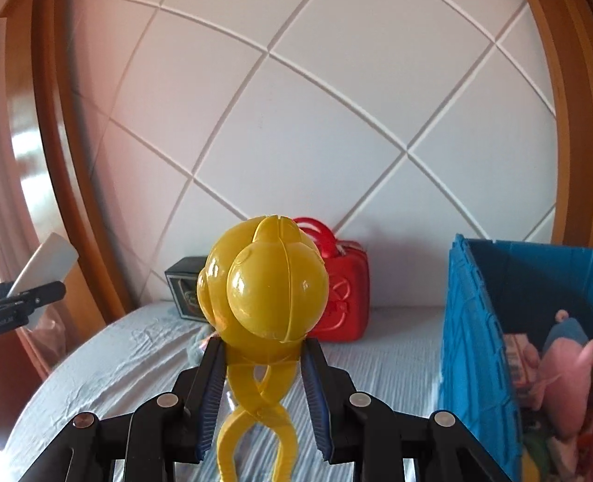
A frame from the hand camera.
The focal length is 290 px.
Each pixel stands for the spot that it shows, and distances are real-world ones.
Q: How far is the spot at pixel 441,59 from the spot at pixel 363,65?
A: 20.5 centimeters.
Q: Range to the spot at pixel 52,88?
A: 71.2 centimeters.
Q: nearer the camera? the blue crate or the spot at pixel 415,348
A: The blue crate.
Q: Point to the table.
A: 385,348
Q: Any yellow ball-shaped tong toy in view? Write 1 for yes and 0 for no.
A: 1
